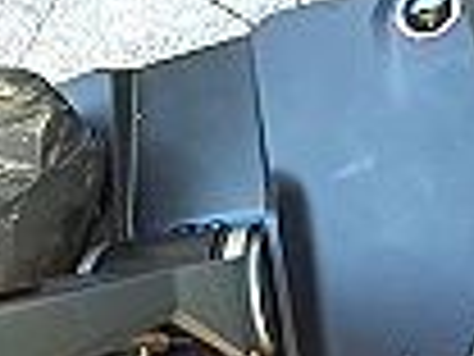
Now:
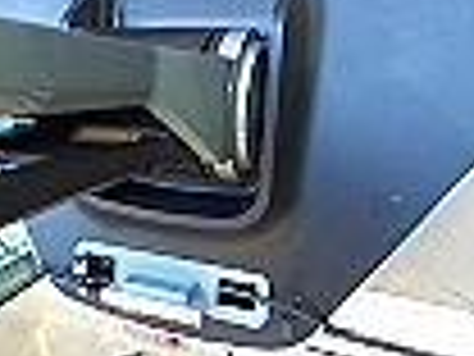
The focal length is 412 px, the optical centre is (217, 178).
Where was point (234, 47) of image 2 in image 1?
[238, 248]
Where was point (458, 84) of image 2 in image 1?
[443, 242]
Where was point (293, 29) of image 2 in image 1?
[287, 219]
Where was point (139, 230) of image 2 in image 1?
out of view
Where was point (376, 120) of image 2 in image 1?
[380, 286]
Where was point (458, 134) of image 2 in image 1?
[460, 288]
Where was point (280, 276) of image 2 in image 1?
out of view
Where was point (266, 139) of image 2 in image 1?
[284, 321]
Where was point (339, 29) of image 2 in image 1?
[326, 211]
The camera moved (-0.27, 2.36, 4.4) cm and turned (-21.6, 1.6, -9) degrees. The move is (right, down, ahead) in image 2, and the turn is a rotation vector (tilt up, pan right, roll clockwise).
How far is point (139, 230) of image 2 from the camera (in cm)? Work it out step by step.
Same point in image 1: out of view, so can't triangulate
Estimated depth ~ 44.2 cm
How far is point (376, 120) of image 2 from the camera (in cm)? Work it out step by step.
Same point in image 1: (380, 286)
Lens distortion: small
Corrected for the turn = (380, 286) rotated by (21.6, -1.6, 9) degrees = (355, 151)
Disparity in y = 151 - 120 = 31 px
Pixels from centre = 151 - 178 = -27 px
Depth = (focal length * move down - pixels from centre * move ahead) / disparity = (412 * 2.36 - (-27) * 4.4) / 31 = (972.32 - (-118.8)) / 31 = 1091.12 / 31 = 35.2 cm
